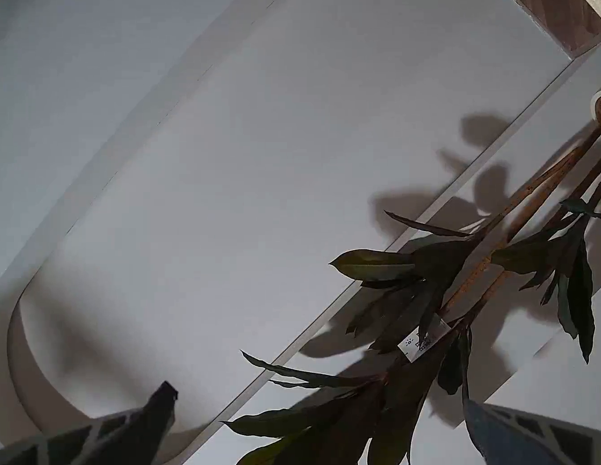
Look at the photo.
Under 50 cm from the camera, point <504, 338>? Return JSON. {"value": false}
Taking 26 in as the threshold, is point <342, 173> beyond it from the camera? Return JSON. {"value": true}
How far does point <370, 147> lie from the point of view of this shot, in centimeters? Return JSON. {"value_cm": 138.4}
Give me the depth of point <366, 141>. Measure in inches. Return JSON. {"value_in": 54.5}
